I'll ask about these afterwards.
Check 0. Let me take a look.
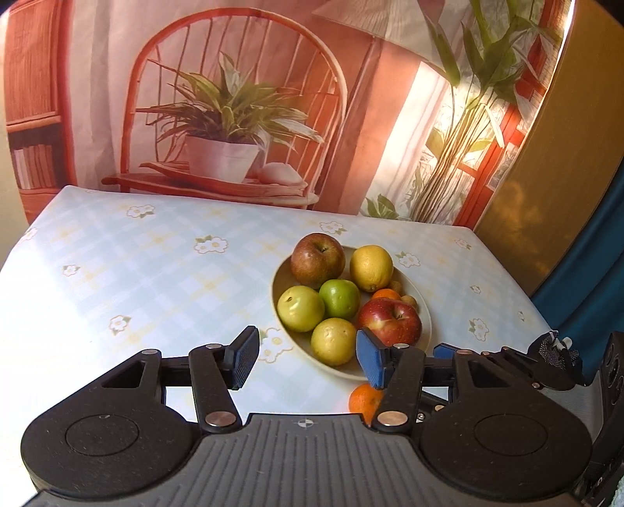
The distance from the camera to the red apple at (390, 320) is 26.9 cm.
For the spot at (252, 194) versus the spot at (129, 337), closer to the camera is the spot at (129, 337).
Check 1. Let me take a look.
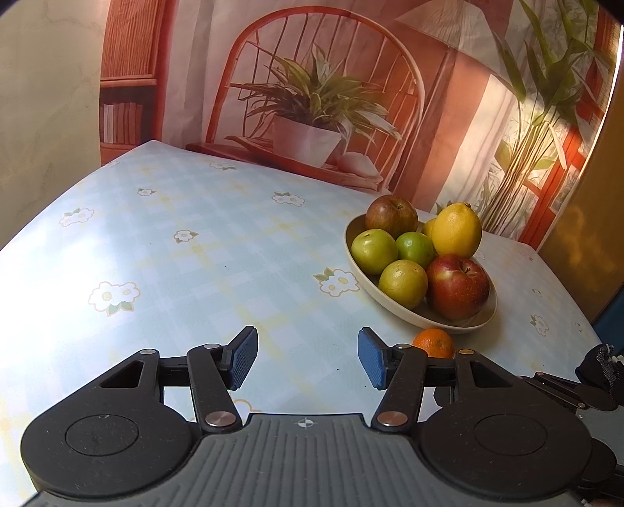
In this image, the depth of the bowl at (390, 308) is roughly 24.6 cm.
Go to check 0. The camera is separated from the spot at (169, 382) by 8.9 cm.
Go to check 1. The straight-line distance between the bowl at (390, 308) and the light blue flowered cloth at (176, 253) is 20.3 cm.
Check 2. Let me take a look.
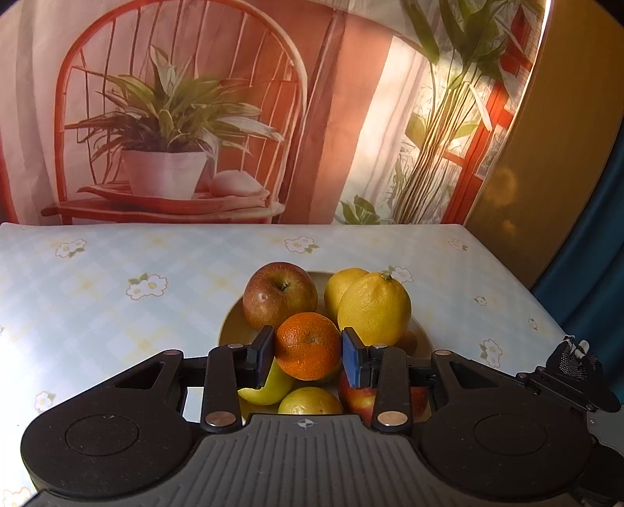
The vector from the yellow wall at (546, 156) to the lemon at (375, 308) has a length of 70.2 cm.
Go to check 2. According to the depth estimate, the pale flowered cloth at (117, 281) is 26.3 cm from the camera.
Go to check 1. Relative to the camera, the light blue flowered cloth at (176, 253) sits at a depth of 25.9 cm.
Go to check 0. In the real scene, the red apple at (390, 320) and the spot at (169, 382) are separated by 22.2 cm, point to point.
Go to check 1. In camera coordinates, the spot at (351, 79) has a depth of 46.3 cm.
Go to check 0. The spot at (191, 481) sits 3.9 cm from the camera.
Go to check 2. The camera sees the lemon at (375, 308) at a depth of 19.4 cm.
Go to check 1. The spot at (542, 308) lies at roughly 34.5 cm from the camera.
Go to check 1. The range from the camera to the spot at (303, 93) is 49.1 cm.
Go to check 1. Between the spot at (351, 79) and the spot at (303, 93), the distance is 9.7 cm.
